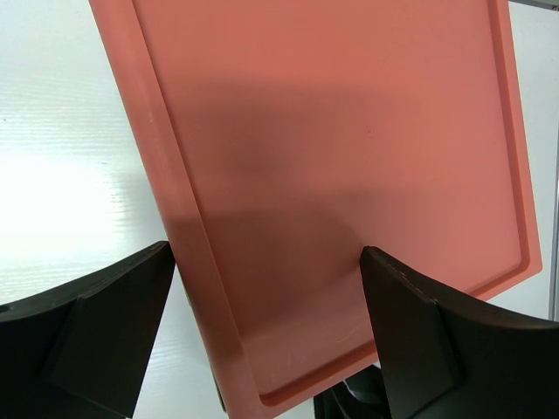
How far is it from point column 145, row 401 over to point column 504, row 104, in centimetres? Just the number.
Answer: 38.6
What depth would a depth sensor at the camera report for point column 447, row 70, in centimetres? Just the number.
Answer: 16.2
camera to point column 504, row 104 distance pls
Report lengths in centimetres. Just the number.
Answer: 17.6
